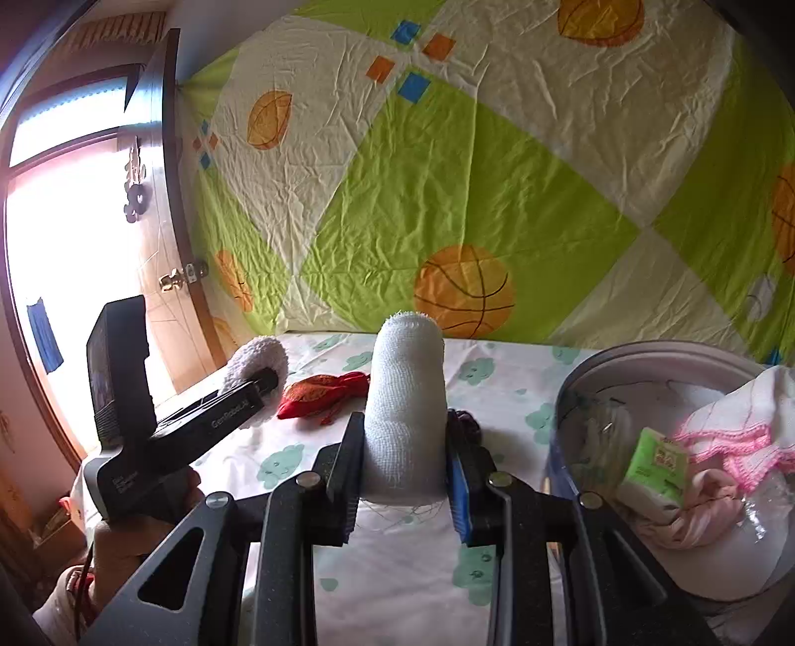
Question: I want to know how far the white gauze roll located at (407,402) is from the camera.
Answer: approx. 4.2 inches

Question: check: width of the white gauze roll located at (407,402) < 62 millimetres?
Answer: yes

